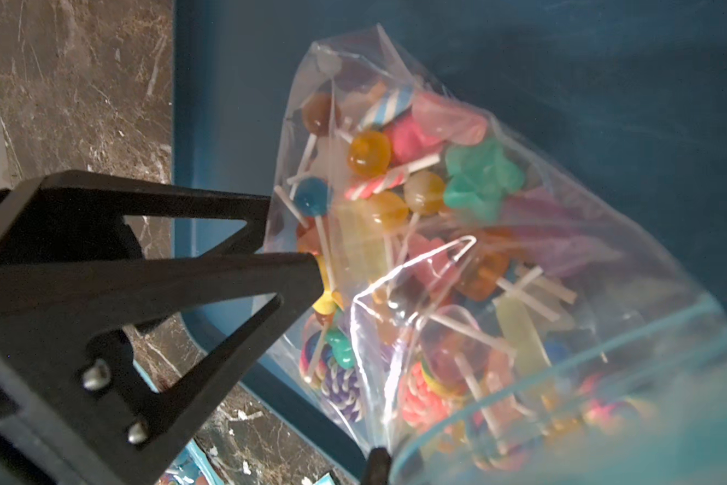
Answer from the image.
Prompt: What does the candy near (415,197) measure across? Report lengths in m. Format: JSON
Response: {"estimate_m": 0.012}

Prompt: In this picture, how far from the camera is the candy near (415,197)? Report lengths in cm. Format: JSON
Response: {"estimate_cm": 10.6}

